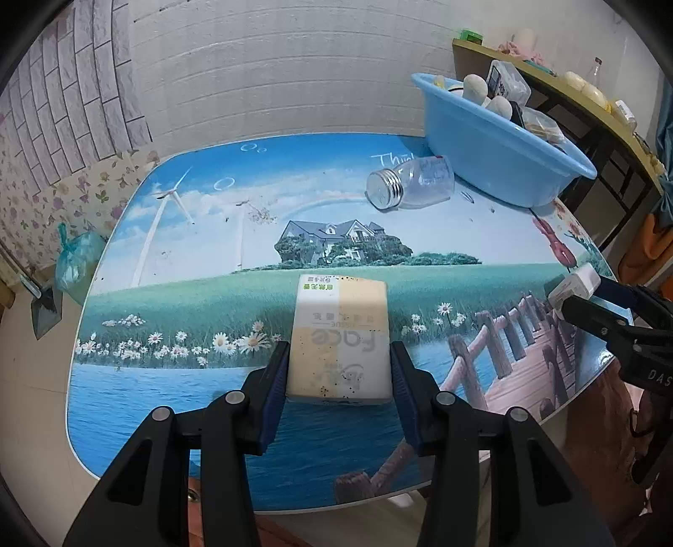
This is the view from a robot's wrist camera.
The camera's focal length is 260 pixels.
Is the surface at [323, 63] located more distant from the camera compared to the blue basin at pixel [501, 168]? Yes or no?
Yes.
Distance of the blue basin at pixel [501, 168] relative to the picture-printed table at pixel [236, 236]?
Around 0.245 m.
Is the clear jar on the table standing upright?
No, it's lying on its side.
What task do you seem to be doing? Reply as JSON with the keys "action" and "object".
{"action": "grasping or placing", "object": "yellow-and-white pack"}
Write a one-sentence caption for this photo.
A two-fingered gripper reaches toward a pack on a table printed with a lakeside landscape.
